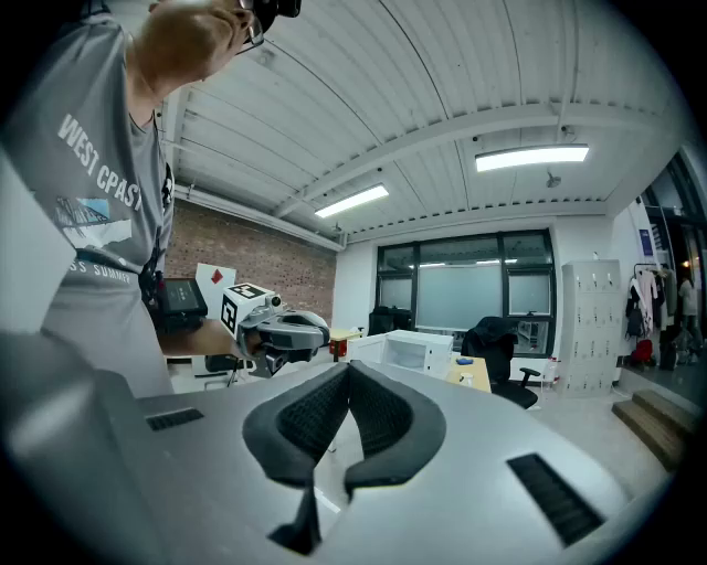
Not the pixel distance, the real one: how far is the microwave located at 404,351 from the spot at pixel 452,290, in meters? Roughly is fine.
2.43 m
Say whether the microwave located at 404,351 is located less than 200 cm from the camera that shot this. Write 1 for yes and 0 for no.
1
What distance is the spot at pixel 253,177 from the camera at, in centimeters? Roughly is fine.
210 cm
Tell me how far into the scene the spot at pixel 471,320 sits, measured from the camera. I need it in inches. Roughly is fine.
109 in
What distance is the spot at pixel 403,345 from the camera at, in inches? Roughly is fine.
50 in
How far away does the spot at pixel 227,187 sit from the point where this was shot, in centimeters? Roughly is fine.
225 cm
